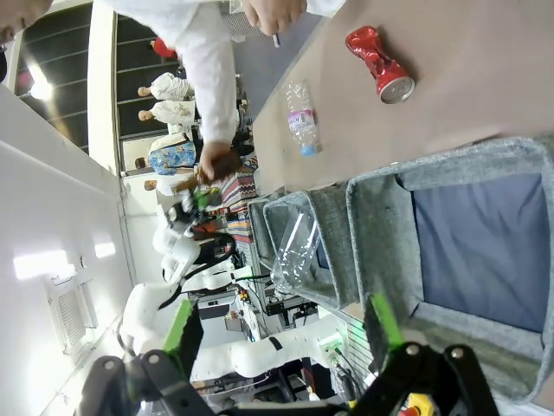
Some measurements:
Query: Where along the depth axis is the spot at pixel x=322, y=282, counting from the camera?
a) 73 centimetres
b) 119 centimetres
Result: a)
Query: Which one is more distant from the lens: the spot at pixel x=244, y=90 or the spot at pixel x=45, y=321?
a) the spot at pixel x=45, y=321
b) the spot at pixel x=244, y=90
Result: b)
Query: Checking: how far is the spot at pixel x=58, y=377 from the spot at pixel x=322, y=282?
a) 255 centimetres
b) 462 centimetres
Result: a)
